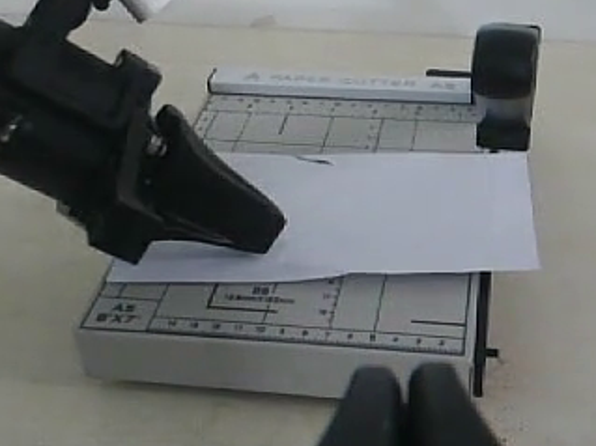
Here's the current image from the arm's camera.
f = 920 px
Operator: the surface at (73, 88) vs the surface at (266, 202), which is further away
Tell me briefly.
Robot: the surface at (266, 202)
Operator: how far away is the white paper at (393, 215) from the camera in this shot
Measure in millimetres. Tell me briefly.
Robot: About 463 millimeters.
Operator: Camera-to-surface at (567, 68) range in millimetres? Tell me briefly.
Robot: Around 631 millimeters.
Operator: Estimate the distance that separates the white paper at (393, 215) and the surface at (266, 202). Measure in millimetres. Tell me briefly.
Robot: Approximately 70 millimeters.
